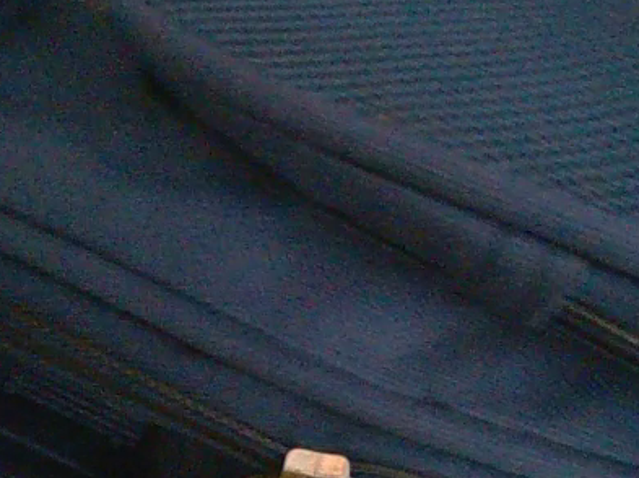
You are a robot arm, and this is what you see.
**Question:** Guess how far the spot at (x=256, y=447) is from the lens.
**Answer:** 8.1 centimetres or so.

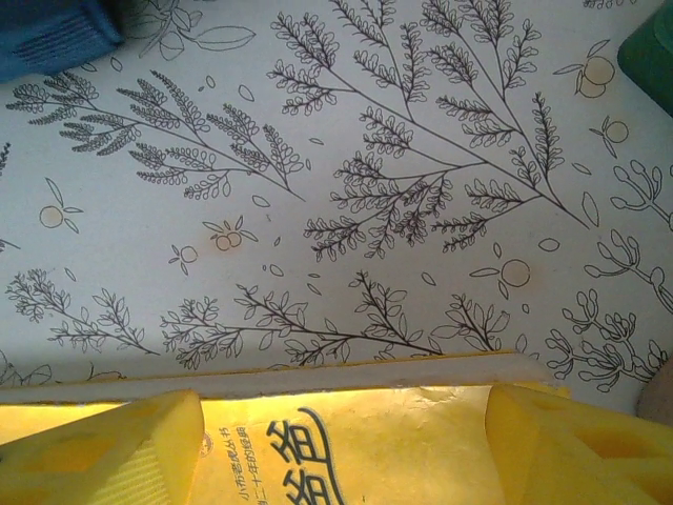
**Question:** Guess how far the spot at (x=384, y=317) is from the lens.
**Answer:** 13.5 centimetres or so.

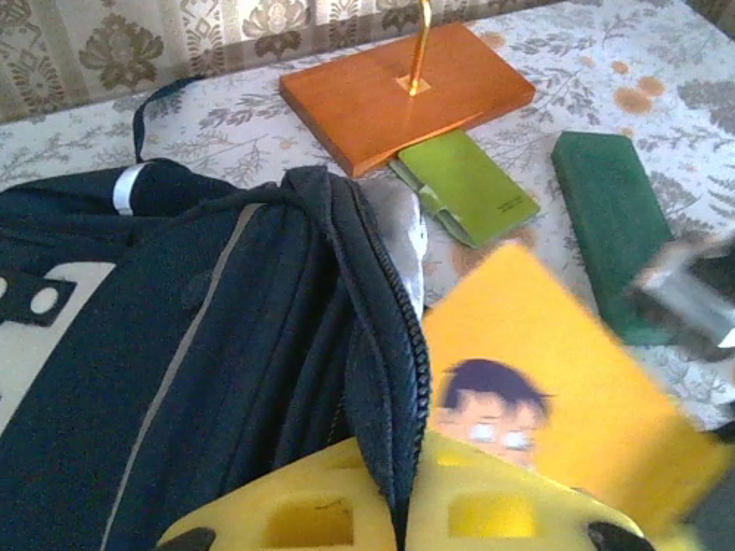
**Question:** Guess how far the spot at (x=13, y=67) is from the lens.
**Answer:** 45.8 centimetres or so.

